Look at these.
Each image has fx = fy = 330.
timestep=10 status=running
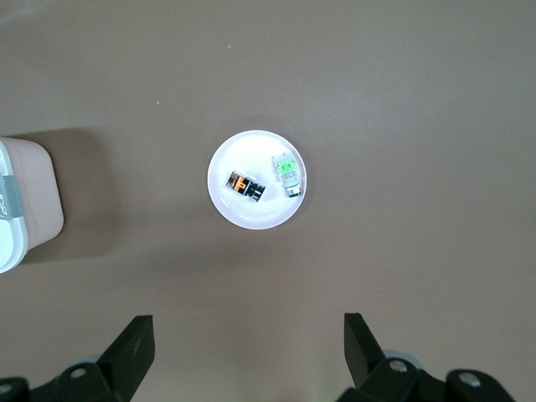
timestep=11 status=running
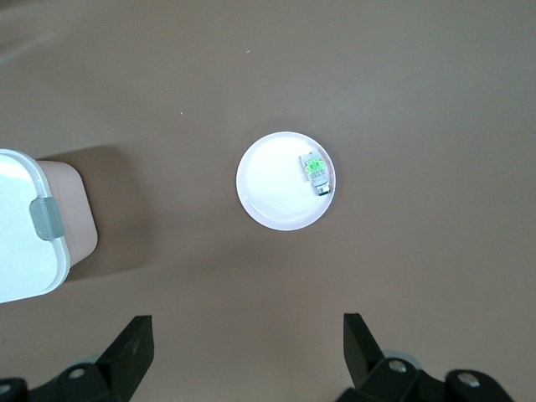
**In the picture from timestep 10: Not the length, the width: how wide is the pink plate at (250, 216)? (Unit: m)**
0.19 m

